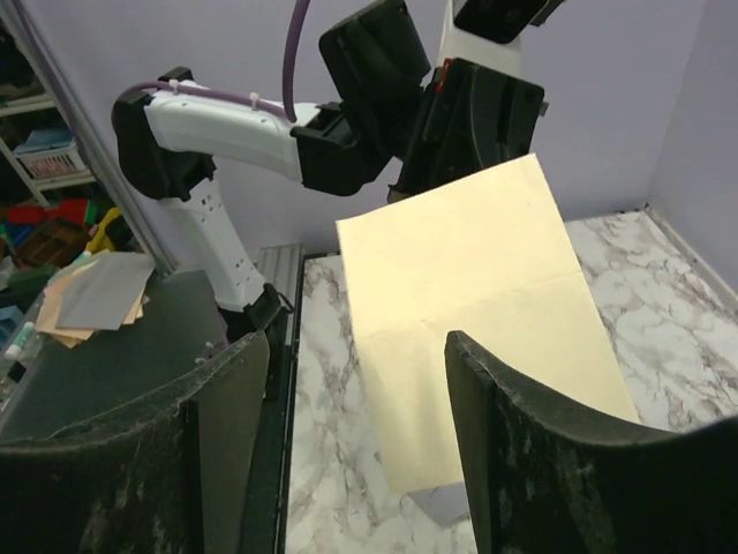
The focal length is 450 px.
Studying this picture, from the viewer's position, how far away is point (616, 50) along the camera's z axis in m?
0.759

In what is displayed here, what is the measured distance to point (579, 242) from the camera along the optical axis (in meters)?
0.878

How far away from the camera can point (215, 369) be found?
107mm

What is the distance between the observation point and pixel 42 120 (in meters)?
2.382

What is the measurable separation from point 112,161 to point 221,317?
1.287 ft

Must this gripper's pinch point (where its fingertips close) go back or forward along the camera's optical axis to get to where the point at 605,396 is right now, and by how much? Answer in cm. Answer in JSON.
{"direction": "forward", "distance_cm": 3.5}

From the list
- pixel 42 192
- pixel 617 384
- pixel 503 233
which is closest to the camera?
pixel 617 384

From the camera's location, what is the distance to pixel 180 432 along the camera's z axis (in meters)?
0.082

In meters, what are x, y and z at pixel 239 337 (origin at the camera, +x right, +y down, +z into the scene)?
(-0.204, 0.088, 0.692)

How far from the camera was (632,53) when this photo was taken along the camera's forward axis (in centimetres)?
76.4

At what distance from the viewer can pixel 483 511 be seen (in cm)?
9.6

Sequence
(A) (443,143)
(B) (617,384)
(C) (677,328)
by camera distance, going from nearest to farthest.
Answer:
(B) (617,384)
(A) (443,143)
(C) (677,328)

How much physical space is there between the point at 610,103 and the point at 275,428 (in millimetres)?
812

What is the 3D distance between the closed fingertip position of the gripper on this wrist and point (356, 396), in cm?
57.1

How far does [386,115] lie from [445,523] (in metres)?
0.475

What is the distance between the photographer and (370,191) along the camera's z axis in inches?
35.90

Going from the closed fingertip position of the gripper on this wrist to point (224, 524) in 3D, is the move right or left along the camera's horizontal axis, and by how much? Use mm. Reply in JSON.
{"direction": "left", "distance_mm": 29}

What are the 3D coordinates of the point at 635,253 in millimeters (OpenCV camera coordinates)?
(492, -50, 838)

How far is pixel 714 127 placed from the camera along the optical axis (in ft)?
2.454

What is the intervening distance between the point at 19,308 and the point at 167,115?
2004mm

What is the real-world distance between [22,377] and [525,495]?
1.011 m

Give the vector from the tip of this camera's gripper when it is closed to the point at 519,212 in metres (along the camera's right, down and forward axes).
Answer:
(0.075, -0.051, 0.063)

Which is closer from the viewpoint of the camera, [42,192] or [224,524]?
[224,524]

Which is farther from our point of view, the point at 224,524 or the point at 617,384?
the point at 617,384

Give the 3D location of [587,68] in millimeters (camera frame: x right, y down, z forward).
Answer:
(373, -367, 777)

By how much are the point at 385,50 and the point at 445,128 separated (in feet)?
0.287

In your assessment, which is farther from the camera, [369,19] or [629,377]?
[629,377]
